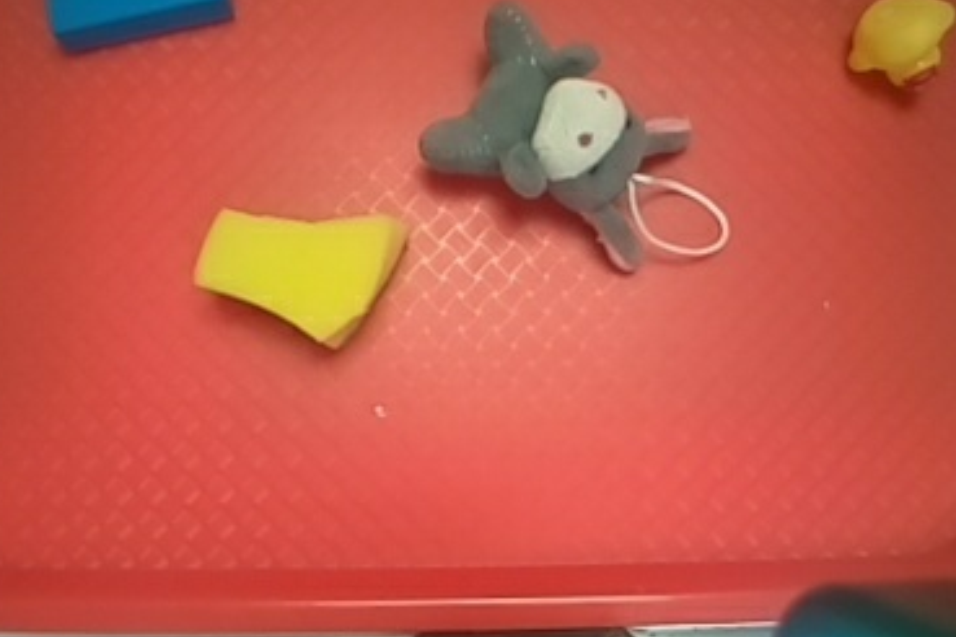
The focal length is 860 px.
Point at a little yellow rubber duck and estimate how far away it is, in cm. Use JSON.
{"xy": [905, 32], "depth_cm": 27.8}
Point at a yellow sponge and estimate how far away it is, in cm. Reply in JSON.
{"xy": [299, 270], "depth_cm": 28.1}
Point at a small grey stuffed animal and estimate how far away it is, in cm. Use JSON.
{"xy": [550, 128], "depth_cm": 27.5}
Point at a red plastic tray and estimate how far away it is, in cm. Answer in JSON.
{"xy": [449, 526], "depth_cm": 28.8}
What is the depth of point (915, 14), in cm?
27.8
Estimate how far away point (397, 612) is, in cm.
27.7
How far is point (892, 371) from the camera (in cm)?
29.3
